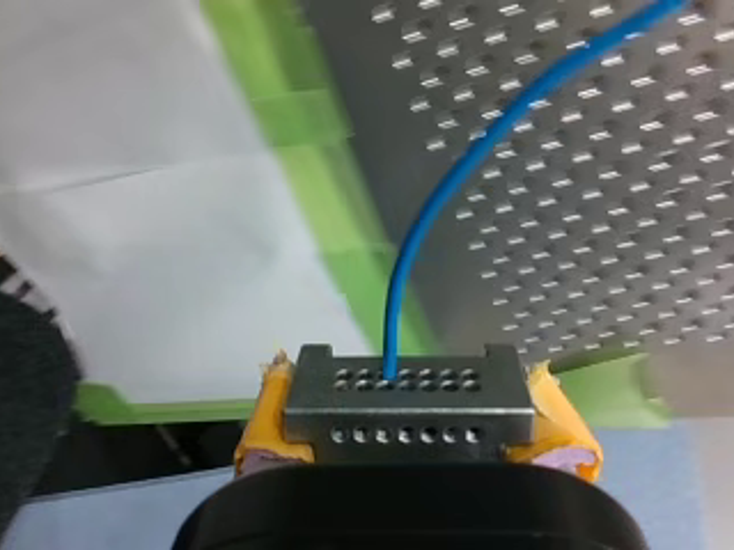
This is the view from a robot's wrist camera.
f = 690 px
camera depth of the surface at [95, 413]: 59.2cm.
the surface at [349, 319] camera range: 41.1cm.
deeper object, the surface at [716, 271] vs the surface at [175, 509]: The surface at [175, 509].
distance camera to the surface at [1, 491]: 47.0cm.
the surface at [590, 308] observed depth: 35.3cm.
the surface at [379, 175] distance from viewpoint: 33.1cm.
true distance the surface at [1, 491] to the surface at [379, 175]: 34.5cm.
